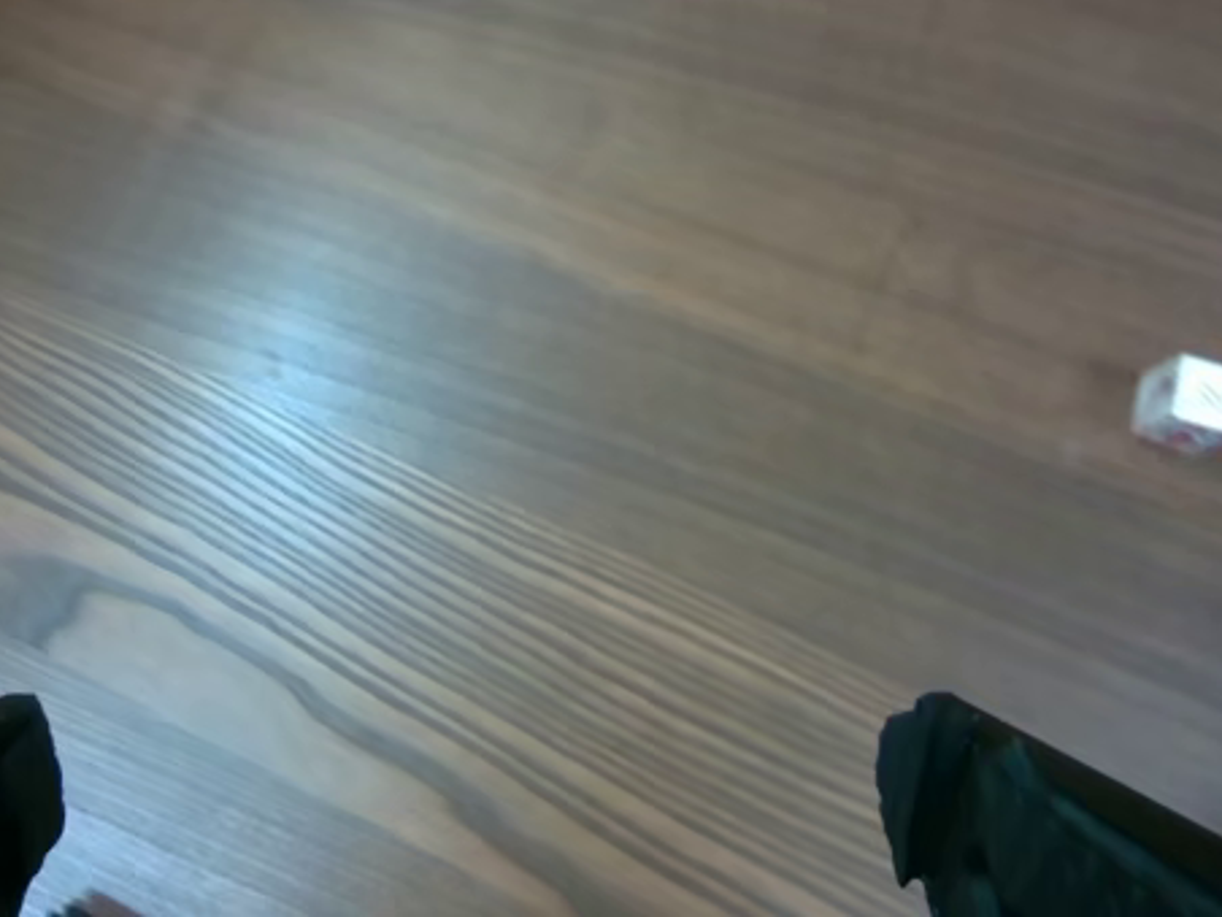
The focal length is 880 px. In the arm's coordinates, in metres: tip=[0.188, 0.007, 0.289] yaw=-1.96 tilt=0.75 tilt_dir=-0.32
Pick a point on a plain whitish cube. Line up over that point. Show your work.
Plain whitish cube: pixel (1193, 393)
Where the gripper would land: (515, 711)
Gap right in the picture ≈ 0.293 m
Gap up in the picture ≈ 0.134 m
Picture right, in the arm's axes = (cos(yaw), sin(yaw)) = (cos(-1.96), sin(-1.96)) = (-0.379, -0.925)
Picture up, in the arm's axes = (-sin(yaw), cos(yaw)) = (0.925, -0.379)
Move = gap right * picture right + gap up * picture up = 0.293 * (-0.379, -0.925) + 0.134 * (0.925, -0.379) = (0.013, -0.322) m
New position = tip + move = (0.188, 0.007) + (0.013, -0.322) = (0.201, -0.315) m
Distance to move = sqrt(0.013^2 + (-0.322)^2) = 0.322 m
Lined up before the move (within 0.02 m)? 0.322 >= 0.02, so no
